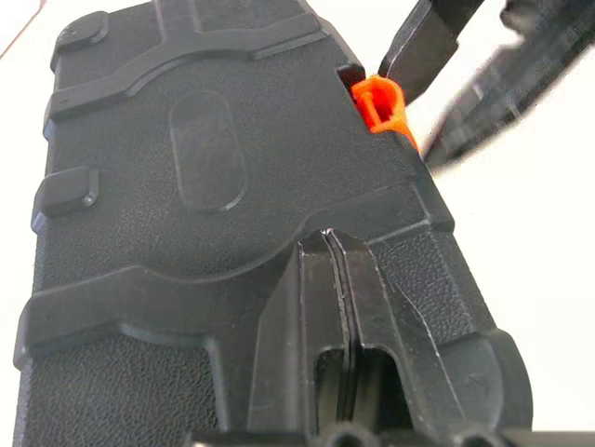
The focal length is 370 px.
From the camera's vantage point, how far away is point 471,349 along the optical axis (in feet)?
0.28

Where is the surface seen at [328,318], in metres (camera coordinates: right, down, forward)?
(0.006, 0.018, 0.068)

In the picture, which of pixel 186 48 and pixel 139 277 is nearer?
pixel 139 277

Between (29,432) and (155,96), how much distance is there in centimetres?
11.5

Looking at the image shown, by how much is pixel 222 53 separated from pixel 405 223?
9.9cm

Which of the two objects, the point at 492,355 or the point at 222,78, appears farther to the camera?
the point at 222,78

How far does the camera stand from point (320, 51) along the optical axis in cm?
14.1

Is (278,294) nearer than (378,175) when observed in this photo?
Yes

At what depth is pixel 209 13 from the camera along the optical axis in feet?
0.54

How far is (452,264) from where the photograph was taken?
9.8 cm

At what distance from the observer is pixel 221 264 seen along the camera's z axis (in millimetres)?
107

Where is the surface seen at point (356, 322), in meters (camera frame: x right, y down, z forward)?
(0.011, 0.019, 0.069)

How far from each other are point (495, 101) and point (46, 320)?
15.9 cm

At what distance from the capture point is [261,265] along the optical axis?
0.11m

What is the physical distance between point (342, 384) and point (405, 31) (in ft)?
0.45

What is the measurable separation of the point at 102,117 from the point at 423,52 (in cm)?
12.9

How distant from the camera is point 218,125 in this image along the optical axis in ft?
0.42

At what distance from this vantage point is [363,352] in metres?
0.07

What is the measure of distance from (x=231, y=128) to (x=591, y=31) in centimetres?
11.0

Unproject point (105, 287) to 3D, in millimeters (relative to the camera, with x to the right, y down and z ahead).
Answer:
(-53, 17, 101)

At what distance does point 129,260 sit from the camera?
0.349 feet
